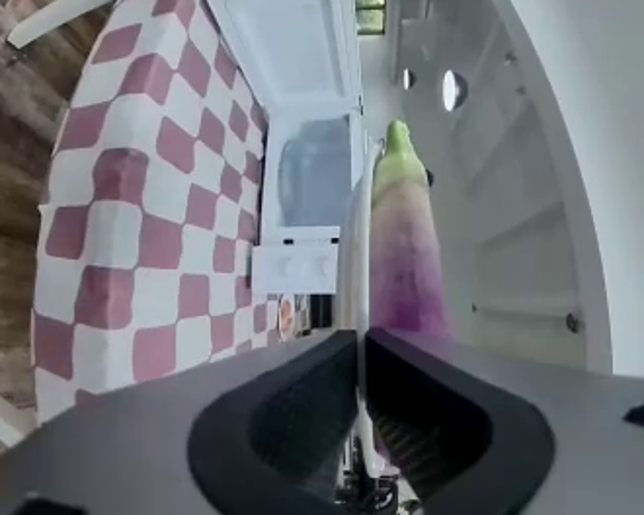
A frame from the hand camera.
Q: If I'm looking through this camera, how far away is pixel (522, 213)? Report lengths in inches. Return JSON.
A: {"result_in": 131}
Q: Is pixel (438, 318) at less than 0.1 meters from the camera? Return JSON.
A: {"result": false}
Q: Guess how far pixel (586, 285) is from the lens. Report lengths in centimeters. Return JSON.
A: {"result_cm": 119}
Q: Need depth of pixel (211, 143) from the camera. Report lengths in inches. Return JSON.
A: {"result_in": 18}
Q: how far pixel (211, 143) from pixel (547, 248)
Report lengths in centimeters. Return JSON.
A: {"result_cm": 371}
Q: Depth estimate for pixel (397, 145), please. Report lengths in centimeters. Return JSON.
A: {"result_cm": 13}
